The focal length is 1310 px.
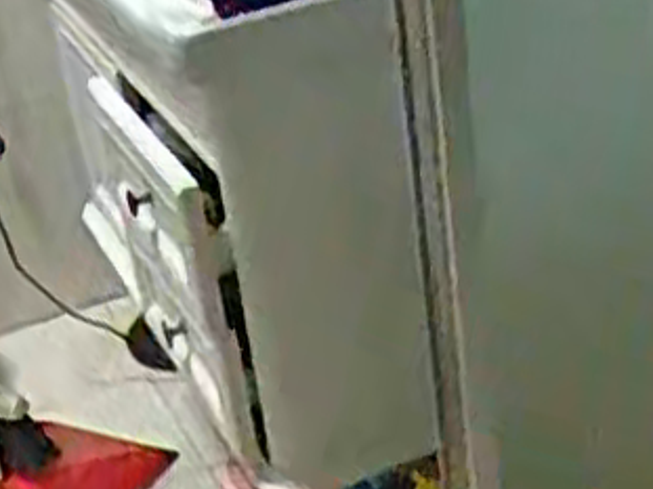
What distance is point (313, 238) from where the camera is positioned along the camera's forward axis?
126.3 cm

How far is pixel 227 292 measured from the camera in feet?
4.166

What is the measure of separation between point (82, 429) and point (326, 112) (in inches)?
48.30

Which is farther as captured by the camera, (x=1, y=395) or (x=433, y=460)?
(x=1, y=395)

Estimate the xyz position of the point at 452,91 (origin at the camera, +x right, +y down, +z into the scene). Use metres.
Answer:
(0.096, -0.117, 1.006)

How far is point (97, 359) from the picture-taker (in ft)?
7.635

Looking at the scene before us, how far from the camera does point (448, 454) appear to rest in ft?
4.571

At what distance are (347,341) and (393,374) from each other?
62 mm

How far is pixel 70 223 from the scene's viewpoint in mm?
2385

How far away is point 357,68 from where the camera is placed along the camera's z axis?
1.055 m

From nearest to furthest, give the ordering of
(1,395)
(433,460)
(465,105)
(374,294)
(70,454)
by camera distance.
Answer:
(465,105)
(374,294)
(433,460)
(1,395)
(70,454)

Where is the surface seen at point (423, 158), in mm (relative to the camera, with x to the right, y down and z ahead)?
(80, -71, 1093)

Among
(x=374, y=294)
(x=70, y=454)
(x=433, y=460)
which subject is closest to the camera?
(x=374, y=294)

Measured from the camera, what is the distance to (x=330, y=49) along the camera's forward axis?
1050mm

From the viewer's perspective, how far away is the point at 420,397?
52.60 inches

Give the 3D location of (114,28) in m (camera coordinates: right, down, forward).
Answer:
(-0.232, -0.236, 1.419)

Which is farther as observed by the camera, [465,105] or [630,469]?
[630,469]

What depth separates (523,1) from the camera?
2.726 ft

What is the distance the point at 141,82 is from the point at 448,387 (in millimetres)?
437

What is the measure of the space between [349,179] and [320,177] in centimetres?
4.6

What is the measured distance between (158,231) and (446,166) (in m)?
0.361

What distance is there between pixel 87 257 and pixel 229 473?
0.619 meters

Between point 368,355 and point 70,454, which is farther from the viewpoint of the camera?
point 70,454
